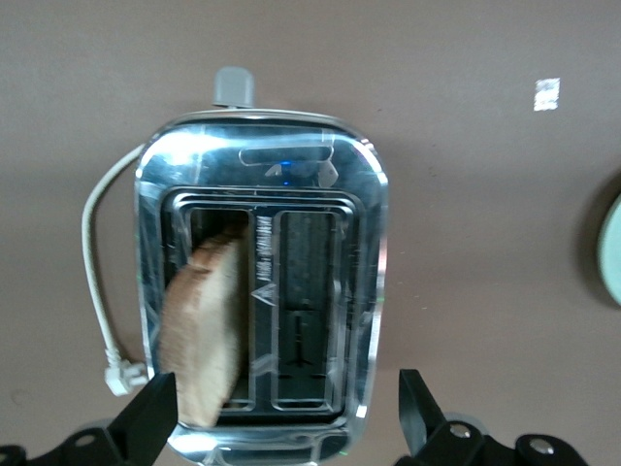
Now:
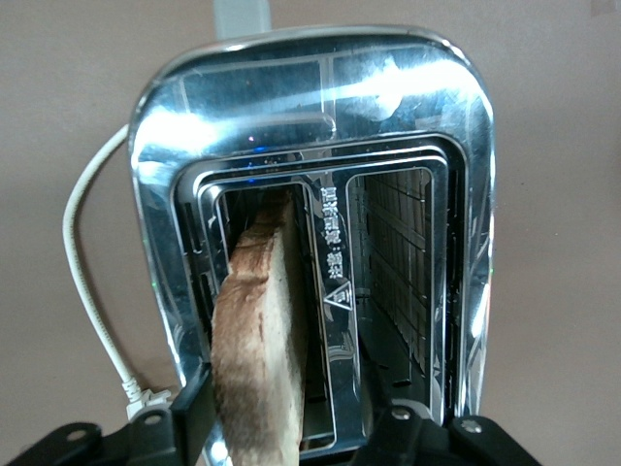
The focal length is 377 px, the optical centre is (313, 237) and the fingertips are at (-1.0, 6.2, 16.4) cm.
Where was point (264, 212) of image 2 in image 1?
[231, 227]
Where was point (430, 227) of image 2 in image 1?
[336, 256]
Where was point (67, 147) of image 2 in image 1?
[98, 151]
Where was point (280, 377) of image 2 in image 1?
[211, 342]
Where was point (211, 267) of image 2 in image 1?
[178, 258]
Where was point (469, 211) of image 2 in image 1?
[363, 247]
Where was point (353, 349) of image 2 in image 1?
[273, 336]
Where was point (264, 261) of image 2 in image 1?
[212, 259]
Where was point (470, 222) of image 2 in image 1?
[364, 256]
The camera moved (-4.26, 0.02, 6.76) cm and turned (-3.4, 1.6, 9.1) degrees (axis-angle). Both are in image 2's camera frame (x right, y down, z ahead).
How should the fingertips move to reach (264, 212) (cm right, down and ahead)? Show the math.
In image 1: (231, 227)
Lens distortion: small
With the camera's turn undone = (231, 227) rotated by (3.4, -1.6, -9.1) degrees = (217, 219)
Parallax in x = 217 - 264 = -47 px
Pixels from centre = 217 - 313 = -96 px
Depth = (focal length · move right - pixels from centre · move ahead) / parallax = (377 · (-4.26) - (-96) · 6.76) / (-47) = (-1606.02 - (-648.96)) / (-47) = -957.06 / (-47) = 20.4 cm
Right of the camera = (x - centre x) · depth / focal length = (264 - 313) · 20.4 / 377 = -2.7 cm
Down from the camera = (y - centre y) · depth / focal length = (212 - 237) · 20.4 / 377 = -1.4 cm
From the fingertips = (right, down, depth) - fingertips = (-2.7, -1.4, 20.4) - (-1.0, 6.2, 16.4) = (-1.7, -7.6, 4.0) cm
Between the fingers? no
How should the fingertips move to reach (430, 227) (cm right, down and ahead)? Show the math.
In image 1: (336, 256)
Lens distortion: small
With the camera's turn undone = (336, 256) rotated by (3.4, -1.6, -9.1) degrees = (326, 231)
Parallax in x = 326 - 430 = -104 px
Pixels from centre = 326 - 313 = 13 px
Depth = (focal length · move right - pixels from centre · move ahead) / parallax = (377 · (-4.26) - 13 · 6.76) / (-104) = (-1606.02 - 87.88) / (-104) = -1693.9 / (-104) = 16.3 cm
Right of the camera = (x - centre x) · depth / focal length = (430 - 313) · 16.3 / 377 = 5.1 cm
Down from the camera = (y - centre y) · depth / focal length = (227 - 237) · 16.3 / 377 = -0.4 cm
From the fingertips = (right, down, depth) - fingertips = (5.1, -0.4, 16.3) - (-1.0, 6.2, 16.4) = (6.1, -6.6, -0.1) cm
Between the fingers? no
